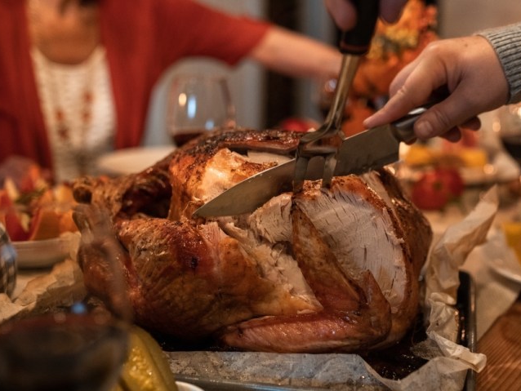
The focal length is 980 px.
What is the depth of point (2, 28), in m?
1.86
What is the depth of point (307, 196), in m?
0.98
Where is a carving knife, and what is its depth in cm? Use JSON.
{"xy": [347, 163], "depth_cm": 100.6}
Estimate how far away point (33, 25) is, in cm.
195.4
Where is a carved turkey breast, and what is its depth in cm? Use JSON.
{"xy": [262, 252], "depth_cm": 99.4}
